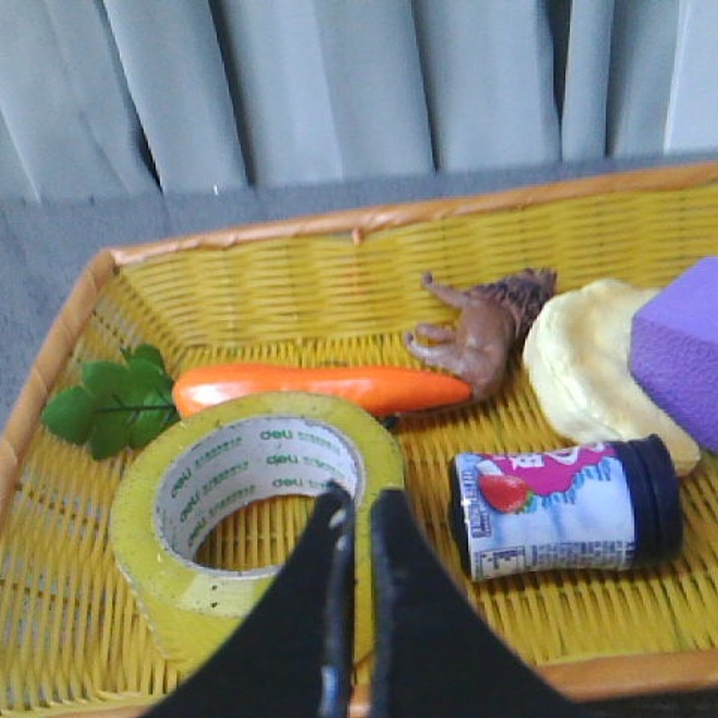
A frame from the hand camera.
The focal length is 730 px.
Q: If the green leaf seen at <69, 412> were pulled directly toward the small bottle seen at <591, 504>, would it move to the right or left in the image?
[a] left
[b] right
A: [b] right
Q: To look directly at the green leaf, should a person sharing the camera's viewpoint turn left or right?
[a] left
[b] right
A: [a] left
